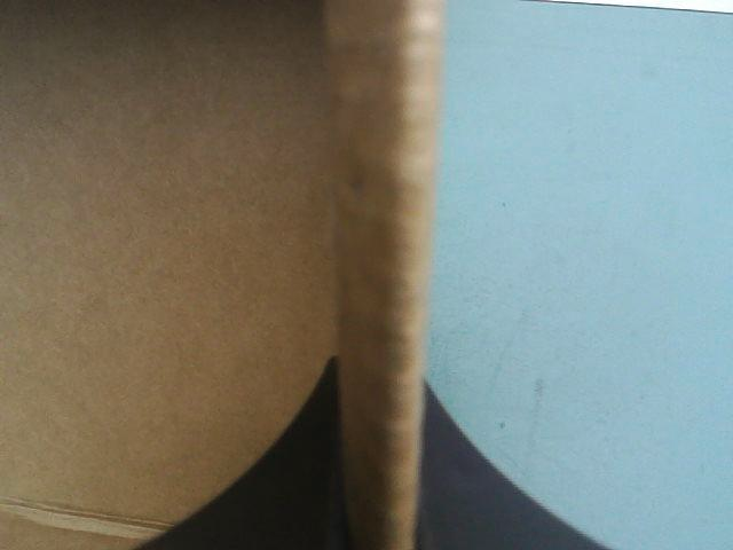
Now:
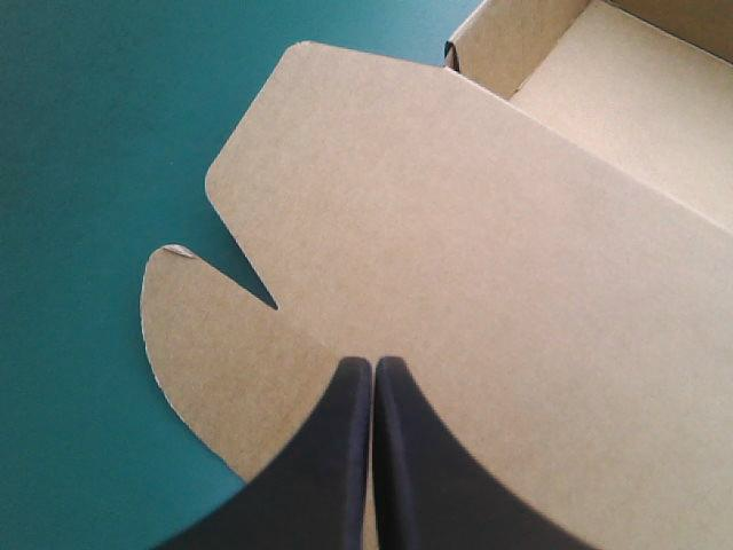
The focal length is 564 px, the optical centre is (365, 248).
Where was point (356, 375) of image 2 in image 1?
on the gripper
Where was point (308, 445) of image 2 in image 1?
on the gripper
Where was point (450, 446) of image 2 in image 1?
on the gripper
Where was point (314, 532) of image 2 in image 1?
on the gripper
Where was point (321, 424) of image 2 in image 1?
on the gripper
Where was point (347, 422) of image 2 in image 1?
on the gripper
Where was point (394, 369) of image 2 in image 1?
on the gripper
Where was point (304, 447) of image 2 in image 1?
on the gripper
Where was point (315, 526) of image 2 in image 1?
on the gripper
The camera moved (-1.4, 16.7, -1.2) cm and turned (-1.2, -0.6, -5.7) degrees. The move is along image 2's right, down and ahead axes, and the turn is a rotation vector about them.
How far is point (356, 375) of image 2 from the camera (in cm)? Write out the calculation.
Same point in image 1: it moves with the camera, so can't triangulate
Depth: about 10.7 cm
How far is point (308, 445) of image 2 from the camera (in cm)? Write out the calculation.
Same point in image 1: it moves with the camera, so can't triangulate
Depth: about 8.4 cm
